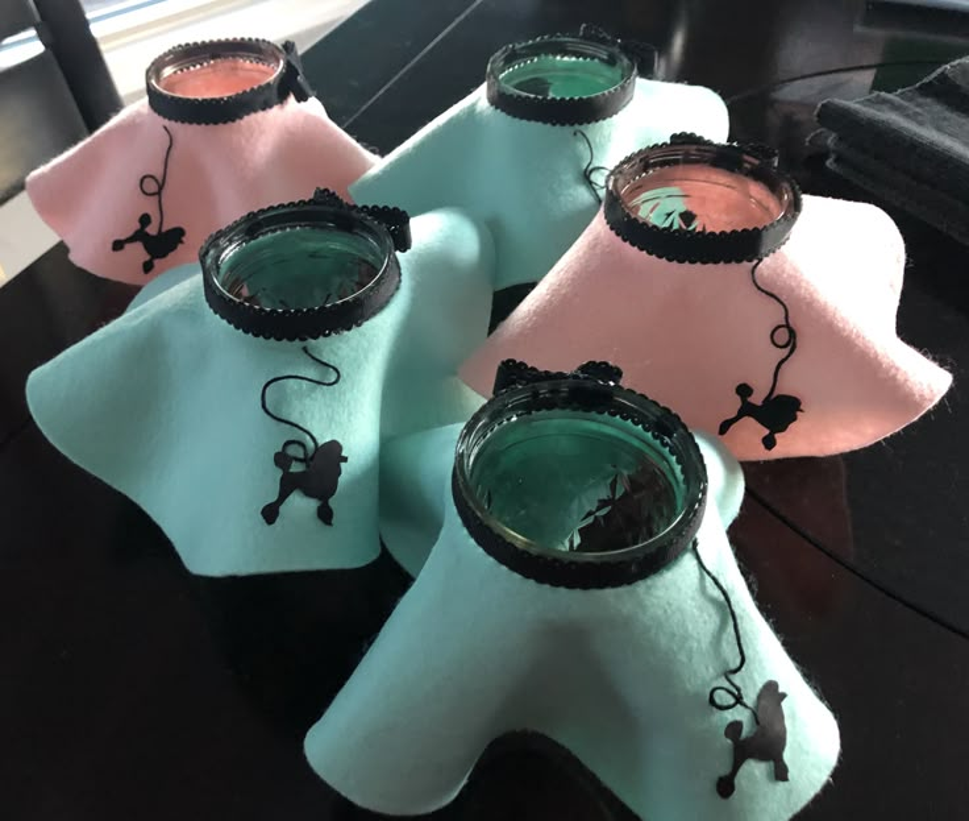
how big is the black poodle applique located at (x=761, y=714) lengthwise
A: 17.0 centimeters B: 11.2 centimeters C: 4.9 centimeters D: 7.4 centimeters
-> D
Quick one: the jar rim located at (x=581, y=562) or the glass jar located at (x=581, y=480), which is farther out from the camera?
A: the jar rim B: the glass jar
-> B
The glass jar located at (x=581, y=480) and the black ribbon bow located at (x=626, y=48): distance?
A: 37.6 centimeters B: 63.7 centimeters C: 22.2 centimeters
-> C
Before the grasp: does the glass jar located at (x=581, y=480) fit within a 17 centimeters grip aperture?
A: No B: Yes
-> B
